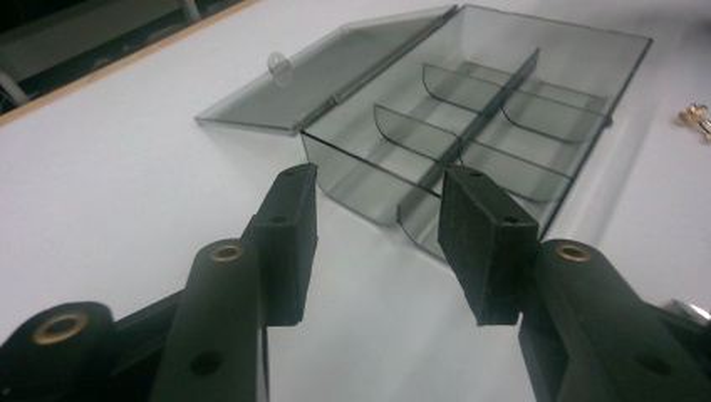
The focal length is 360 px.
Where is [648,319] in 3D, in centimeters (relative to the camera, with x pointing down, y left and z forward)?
(1.8, -4.4, 5.4)

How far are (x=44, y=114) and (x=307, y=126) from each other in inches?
10.50

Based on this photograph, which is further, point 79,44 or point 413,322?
point 79,44

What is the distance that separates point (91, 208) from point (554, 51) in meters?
0.323

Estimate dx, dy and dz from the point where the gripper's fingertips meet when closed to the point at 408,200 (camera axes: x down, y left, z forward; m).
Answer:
(-0.007, -0.014, 0.050)

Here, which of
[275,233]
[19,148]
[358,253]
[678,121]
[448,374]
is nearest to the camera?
[275,233]

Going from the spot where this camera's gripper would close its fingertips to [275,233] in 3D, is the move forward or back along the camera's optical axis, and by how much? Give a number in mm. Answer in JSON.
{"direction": "back", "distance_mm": 37}

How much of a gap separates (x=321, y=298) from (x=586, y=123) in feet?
0.596

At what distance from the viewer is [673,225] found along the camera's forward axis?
0.183 metres

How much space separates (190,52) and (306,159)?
0.218 m

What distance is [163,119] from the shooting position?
11.24 inches

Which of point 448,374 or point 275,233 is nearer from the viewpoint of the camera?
point 275,233

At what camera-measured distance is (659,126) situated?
0.232m

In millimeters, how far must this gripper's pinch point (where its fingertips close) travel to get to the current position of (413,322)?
70

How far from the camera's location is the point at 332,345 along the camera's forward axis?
0.513 feet

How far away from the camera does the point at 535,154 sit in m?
0.222

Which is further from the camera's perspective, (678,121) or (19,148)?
(19,148)

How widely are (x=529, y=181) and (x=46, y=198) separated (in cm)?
30.2

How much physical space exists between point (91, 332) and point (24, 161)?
0.292 m

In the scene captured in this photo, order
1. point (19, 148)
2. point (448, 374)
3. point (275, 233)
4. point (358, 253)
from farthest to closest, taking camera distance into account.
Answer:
point (19, 148), point (358, 253), point (448, 374), point (275, 233)

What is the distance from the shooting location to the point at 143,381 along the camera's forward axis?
61 millimetres

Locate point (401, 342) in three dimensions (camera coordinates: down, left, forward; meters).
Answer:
(0.061, -0.020, 0.155)

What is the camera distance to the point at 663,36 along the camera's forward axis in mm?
306

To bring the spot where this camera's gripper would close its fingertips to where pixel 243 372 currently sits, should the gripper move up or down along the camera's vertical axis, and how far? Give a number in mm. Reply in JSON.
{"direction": "down", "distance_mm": 17}

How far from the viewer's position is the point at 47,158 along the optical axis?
10.41 inches

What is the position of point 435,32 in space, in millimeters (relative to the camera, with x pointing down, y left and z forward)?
(-116, -56, 250)

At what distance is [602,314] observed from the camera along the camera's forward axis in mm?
55
